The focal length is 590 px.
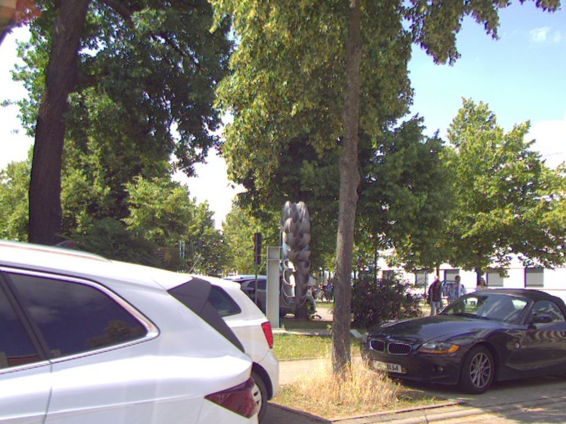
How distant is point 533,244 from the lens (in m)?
28.0

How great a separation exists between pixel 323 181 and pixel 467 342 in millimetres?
9287

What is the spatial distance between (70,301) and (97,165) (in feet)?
105

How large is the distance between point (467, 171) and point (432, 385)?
21.8m

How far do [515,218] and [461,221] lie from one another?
2239mm

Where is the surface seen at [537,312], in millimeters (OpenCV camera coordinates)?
(3442, 1360, 8586)

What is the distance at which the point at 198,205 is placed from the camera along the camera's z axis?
50468mm

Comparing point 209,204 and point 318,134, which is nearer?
point 318,134

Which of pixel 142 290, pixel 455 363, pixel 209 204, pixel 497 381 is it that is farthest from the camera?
pixel 209 204

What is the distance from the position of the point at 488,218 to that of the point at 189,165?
13561mm

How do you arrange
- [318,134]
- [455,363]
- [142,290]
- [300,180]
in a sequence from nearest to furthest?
[142,290] → [455,363] → [318,134] → [300,180]

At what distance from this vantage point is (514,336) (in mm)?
8160

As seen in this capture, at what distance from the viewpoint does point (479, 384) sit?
803 centimetres

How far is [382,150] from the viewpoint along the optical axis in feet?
56.1

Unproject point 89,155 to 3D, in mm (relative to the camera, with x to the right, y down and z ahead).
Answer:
(-10918, -3112, 32419)

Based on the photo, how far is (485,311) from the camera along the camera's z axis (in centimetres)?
868

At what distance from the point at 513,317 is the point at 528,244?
20.8 metres

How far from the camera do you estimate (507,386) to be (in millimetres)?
8008

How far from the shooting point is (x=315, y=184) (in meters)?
19.6

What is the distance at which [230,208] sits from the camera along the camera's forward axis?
7904 centimetres

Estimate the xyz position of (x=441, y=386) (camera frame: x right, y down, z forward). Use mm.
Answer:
(2012, 2173, 7785)

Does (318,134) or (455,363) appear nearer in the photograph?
(455,363)

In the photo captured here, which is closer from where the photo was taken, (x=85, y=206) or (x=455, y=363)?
(x=455, y=363)
